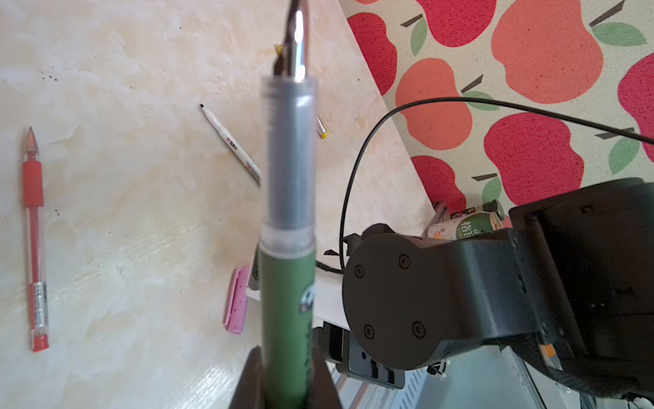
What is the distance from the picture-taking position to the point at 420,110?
740mm

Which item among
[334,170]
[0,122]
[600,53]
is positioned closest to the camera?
[0,122]

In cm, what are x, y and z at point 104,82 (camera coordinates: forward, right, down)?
(25.3, -19.4, -9.9)

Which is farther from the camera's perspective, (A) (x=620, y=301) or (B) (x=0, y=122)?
(B) (x=0, y=122)

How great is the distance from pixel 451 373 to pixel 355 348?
0.396 meters

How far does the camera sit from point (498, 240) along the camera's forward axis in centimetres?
17.1

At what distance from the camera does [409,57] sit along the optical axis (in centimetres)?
71.4

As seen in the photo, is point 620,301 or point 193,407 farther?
point 193,407

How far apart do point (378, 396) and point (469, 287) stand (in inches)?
13.10

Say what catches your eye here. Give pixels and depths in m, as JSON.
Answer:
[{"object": "dark green pen", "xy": [288, 295], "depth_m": 0.066}]

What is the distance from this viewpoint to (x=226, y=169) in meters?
0.333

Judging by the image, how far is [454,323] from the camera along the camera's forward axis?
0.144m

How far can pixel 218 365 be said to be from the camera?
0.275 metres

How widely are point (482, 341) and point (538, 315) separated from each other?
0.038 metres

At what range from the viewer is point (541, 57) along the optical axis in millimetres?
615

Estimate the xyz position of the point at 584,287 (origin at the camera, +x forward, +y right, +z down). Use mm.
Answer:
(180, 122, 36)

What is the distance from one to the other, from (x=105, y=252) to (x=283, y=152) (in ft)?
0.771

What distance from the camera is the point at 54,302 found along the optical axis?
7.74 inches
